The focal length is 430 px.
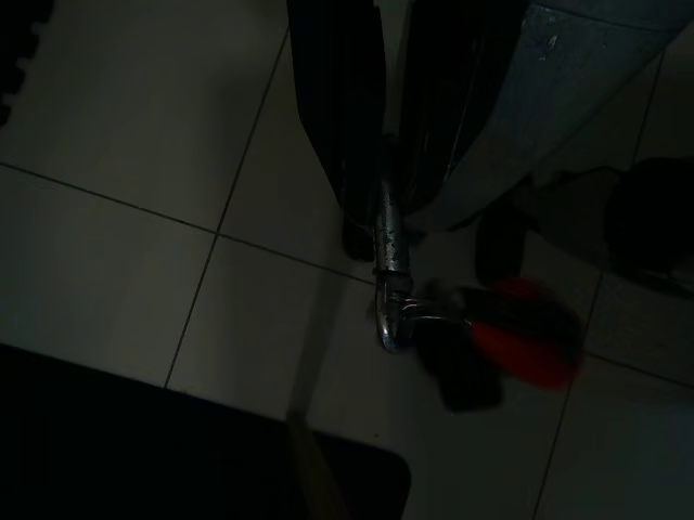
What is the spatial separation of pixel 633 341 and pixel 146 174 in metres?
0.788

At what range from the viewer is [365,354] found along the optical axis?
0.646 meters

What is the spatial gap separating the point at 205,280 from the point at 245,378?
0.156m

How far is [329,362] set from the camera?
2.107ft

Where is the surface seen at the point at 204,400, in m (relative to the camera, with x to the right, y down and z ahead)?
(-0.207, 0.193, 0.624)

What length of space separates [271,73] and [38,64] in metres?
0.332

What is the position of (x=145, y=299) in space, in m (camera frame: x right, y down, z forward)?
(-0.292, 0.046, 0.625)

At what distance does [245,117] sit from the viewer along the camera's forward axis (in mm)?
635

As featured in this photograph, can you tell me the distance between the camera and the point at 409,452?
25.68 inches

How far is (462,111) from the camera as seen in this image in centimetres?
7.4

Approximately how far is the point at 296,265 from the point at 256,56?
0.315m

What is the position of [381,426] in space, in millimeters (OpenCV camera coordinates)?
(51, 239, 647)

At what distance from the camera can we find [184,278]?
24.74 inches

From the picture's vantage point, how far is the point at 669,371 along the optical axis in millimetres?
681

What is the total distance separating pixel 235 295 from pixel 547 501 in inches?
22.90

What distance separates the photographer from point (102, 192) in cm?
62.1

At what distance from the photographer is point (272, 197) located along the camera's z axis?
25.15 inches

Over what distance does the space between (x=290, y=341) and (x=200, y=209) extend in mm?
235
